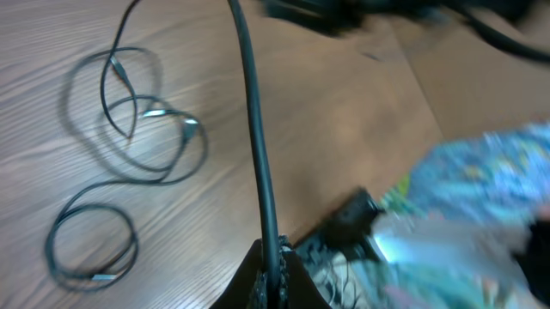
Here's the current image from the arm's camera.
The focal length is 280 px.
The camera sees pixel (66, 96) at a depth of 41.8 centimetres.
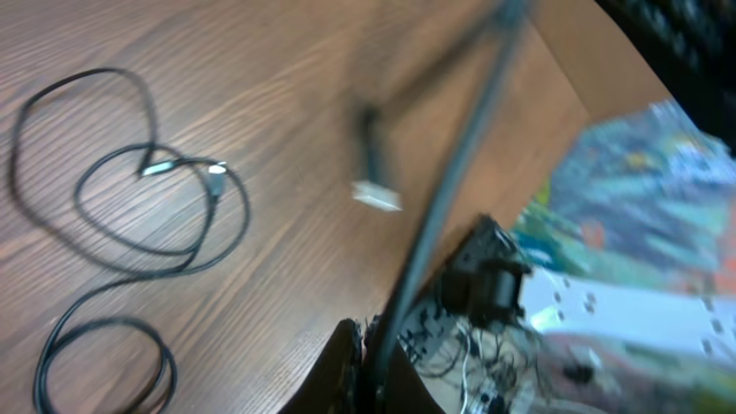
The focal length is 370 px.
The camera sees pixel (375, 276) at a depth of 52.4 centimetres.
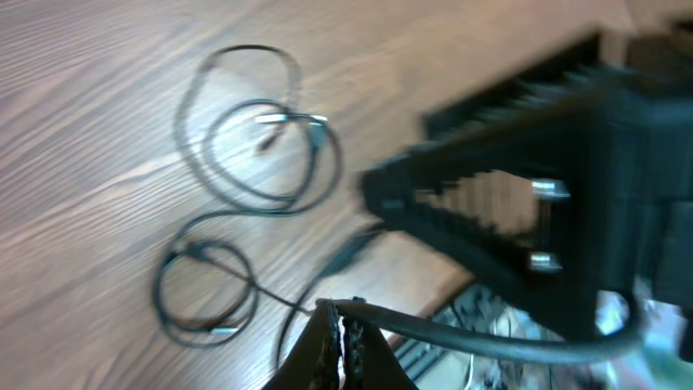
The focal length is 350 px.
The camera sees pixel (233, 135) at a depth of 42.4 centimetres.
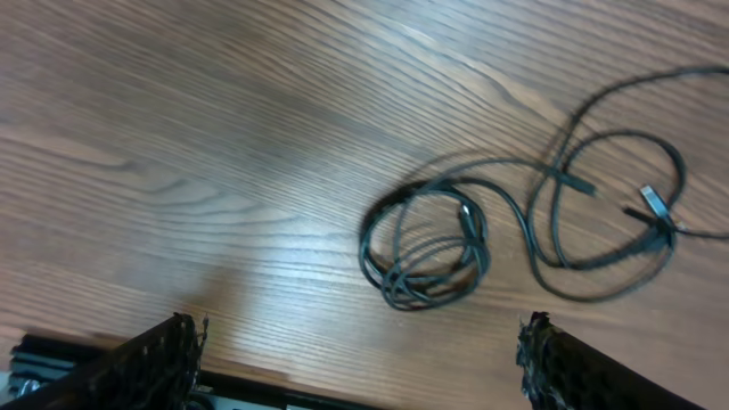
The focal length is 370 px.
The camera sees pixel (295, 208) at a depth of 30.5 centimetres.
